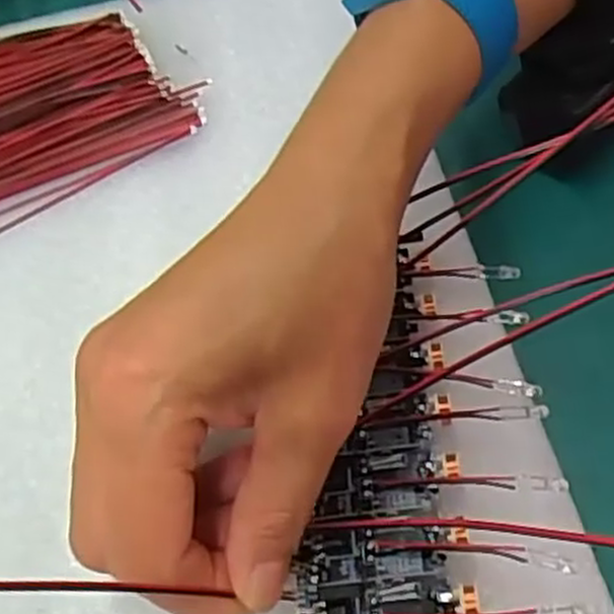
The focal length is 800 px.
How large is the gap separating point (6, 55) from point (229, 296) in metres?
0.19

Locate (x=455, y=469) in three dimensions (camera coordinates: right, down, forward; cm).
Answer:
(3.7, 4.1, 20.3)

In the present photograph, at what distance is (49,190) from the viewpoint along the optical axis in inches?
11.12

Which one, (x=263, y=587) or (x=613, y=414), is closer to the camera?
(x=263, y=587)

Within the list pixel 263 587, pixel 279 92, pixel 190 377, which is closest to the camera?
pixel 190 377

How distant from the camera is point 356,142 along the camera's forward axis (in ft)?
0.59

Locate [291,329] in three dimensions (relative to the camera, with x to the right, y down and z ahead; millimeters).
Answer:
(-3, 5, 165)

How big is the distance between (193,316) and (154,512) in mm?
39

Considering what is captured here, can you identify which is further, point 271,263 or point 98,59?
point 98,59

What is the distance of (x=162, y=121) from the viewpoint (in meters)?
0.29

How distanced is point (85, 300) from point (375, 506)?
0.374ft

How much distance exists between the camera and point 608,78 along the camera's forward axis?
0.789ft

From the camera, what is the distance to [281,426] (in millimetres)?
172

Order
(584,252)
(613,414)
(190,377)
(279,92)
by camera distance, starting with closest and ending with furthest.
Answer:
(190,377) < (613,414) < (584,252) < (279,92)

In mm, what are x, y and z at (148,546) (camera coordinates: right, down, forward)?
(-31, 47, 165)

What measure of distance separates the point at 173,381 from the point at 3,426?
10.3 cm

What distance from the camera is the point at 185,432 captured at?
162mm

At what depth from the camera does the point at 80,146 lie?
0.29m

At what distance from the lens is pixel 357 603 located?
195mm

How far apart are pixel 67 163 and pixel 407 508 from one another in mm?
171

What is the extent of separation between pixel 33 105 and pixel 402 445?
7.29 inches

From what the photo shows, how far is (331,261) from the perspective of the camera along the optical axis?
16.9 cm
